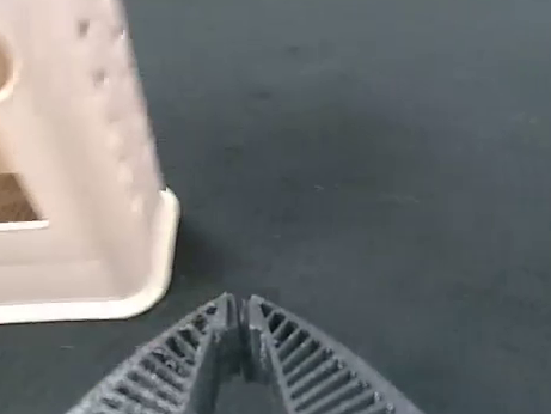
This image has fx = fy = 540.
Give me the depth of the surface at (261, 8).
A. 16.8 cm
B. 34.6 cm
B

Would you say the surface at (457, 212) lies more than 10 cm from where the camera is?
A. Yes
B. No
A

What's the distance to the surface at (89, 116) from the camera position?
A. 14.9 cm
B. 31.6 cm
A

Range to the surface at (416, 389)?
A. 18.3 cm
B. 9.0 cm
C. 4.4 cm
A

